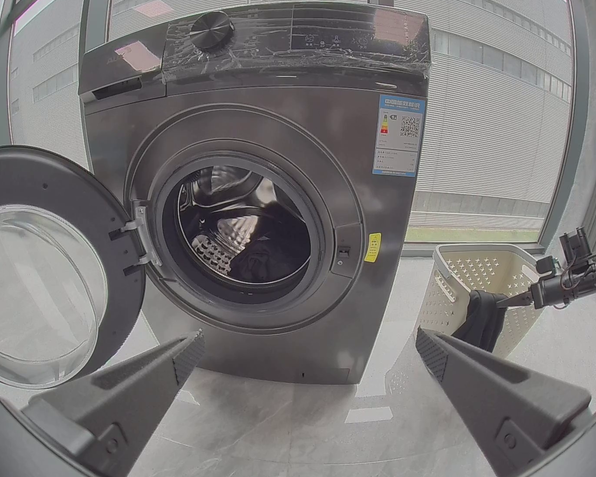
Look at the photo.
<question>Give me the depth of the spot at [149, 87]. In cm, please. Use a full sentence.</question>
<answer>In camera coordinates, the spot at [149, 87] has a depth of 26 centimeters.</answer>
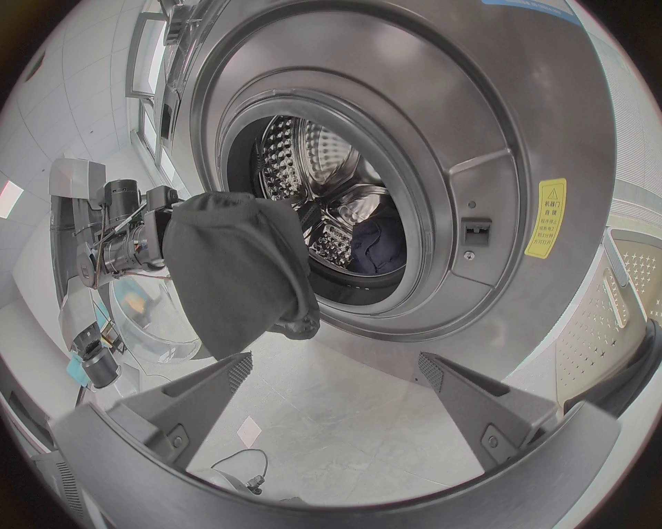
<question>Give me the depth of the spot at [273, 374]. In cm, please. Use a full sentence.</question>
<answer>In camera coordinates, the spot at [273, 374] has a depth of 59 centimeters.</answer>
